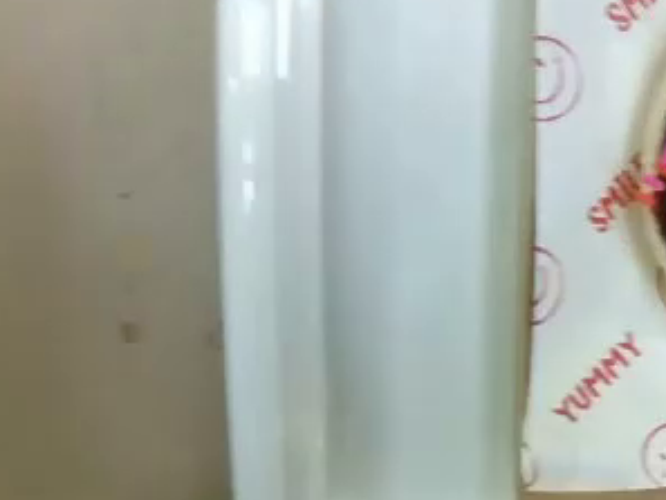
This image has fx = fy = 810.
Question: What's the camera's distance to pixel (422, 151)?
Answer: about 16.9 cm

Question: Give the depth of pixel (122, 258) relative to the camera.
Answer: about 17.5 cm

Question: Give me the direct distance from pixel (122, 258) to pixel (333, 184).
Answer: about 5.0 cm

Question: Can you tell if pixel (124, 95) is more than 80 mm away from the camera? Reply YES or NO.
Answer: YES

